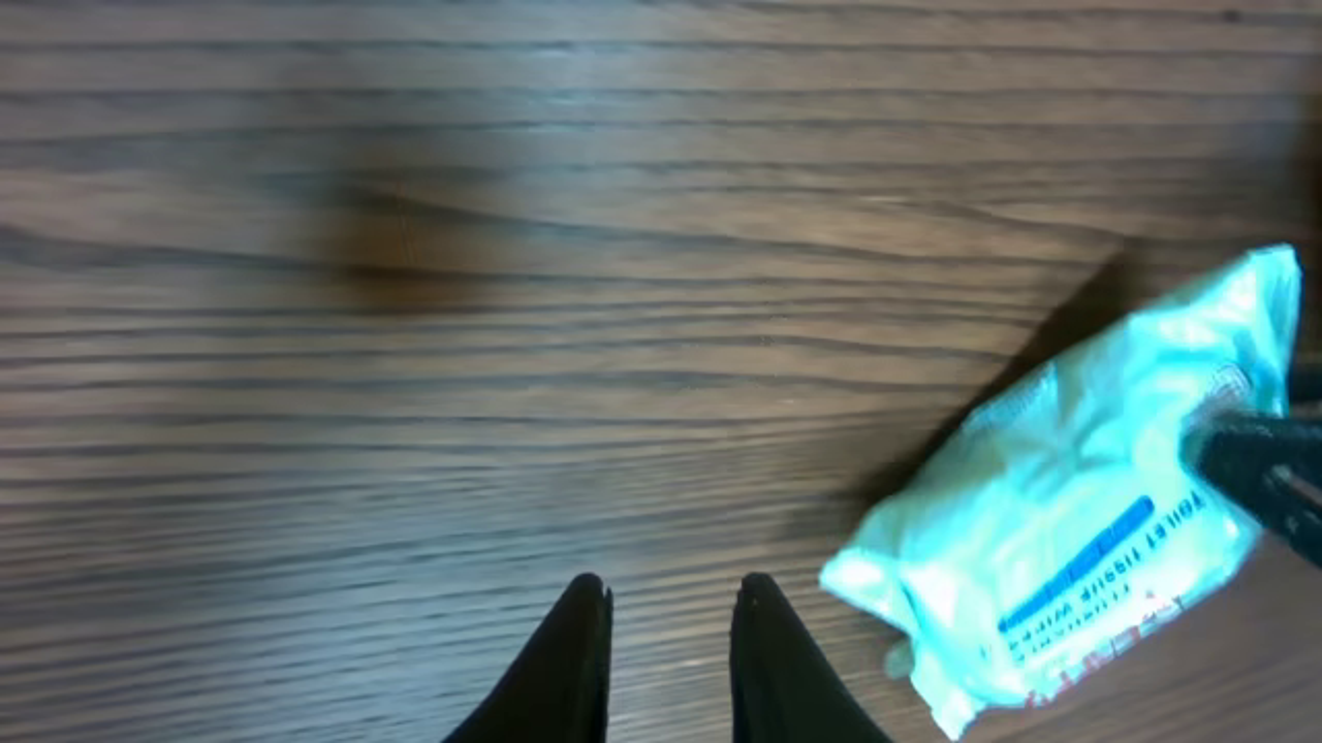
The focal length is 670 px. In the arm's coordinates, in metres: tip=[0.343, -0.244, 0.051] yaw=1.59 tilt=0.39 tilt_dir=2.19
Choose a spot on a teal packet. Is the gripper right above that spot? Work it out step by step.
Teal packet: at (1058, 535)
Where the gripper would land: (574, 464)
Offset right in the image: about 0.105 m
Offset up in the image: about -0.017 m
Image right, in the arm's axes = (cos(yaw), sin(yaw)) = (cos(1.59), sin(1.59)) = (-0.019, 1.000)
Image up, in the arm's axes = (-sin(yaw), cos(yaw)) = (-1.000, -0.019)
Move = offset right * image right + offset up * image up = 0.105 * (-0.019, 1.000) + (-0.017) * (-1.000, -0.019) = (0.015, 0.105) m
New position = tip + move = (0.343, -0.244) + (0.015, 0.105) = (0.358, -0.139) m
Length of the move = sqrt(0.015^2 + 0.105^2) = 0.106 m
Lined up (within 0.02 m)? 0.106 >= 0.02, so no
